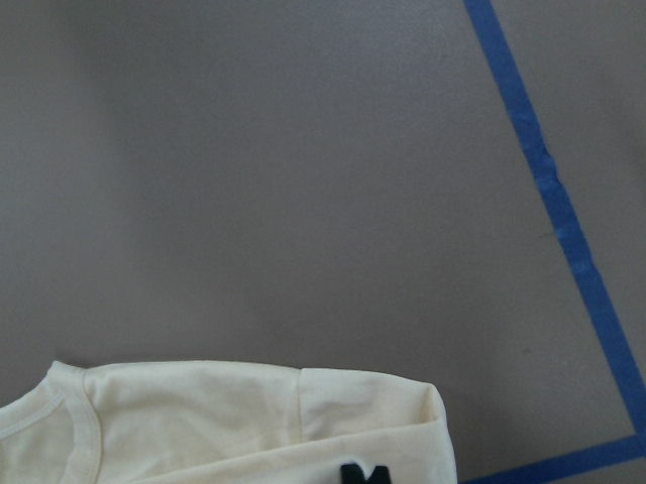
**Question:** Depth of pixel <308, 104> from the viewer?
**Answer:** about 22.0 centimeters

**Question:** Depth to the shirt at <251, 422>, please.
**Answer:** about 22.5 centimeters

**Question:** Of pixel <522, 393> and pixel <147, 140>, which one is farther from the camera?
**Answer:** pixel <147, 140>

**Question:** What distance is pixel <165, 206> from the camera at?
**Answer:** about 23.5 centimeters

**Question:** Report the point-to-point distance between the shirt at <251, 422> and pixel <308, 104>.
**Answer:** about 15.5 centimeters

